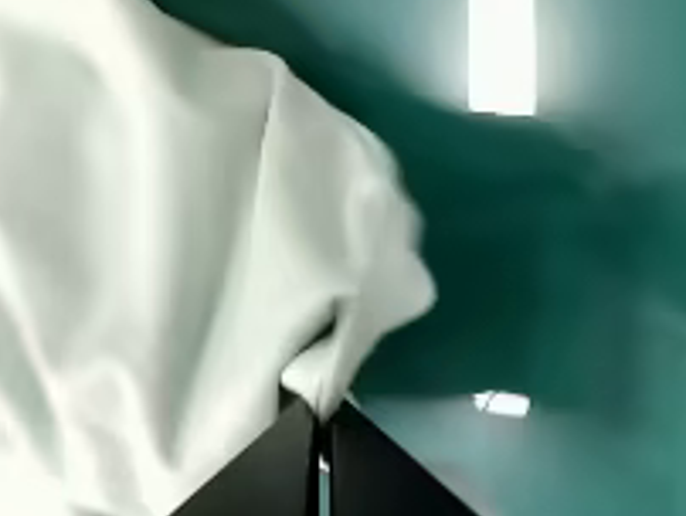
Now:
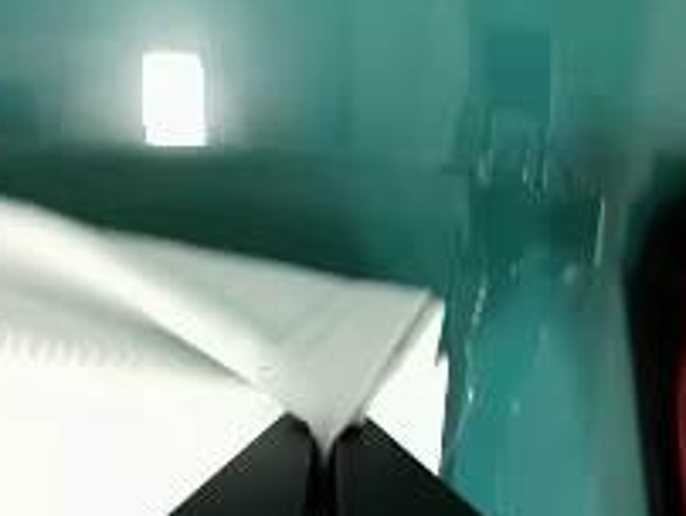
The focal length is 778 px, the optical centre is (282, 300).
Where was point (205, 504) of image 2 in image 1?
on the gripper
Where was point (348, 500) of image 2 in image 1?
on the gripper
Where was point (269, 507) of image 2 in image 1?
on the gripper
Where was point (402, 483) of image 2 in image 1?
on the gripper
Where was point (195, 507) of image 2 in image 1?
on the gripper
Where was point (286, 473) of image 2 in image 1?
on the gripper
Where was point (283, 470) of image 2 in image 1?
on the gripper
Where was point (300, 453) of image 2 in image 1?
on the gripper
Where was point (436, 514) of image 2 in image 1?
on the gripper
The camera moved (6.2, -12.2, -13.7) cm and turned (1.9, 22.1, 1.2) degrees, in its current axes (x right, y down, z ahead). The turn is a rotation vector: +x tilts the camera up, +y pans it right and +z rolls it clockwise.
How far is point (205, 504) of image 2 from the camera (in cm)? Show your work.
Same point in image 1: it moves with the camera, so can't triangulate
Depth by eye ≈ 11.5 cm
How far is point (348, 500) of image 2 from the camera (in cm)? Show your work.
Same point in image 1: it moves with the camera, so can't triangulate
Depth by eye ≈ 11.9 cm
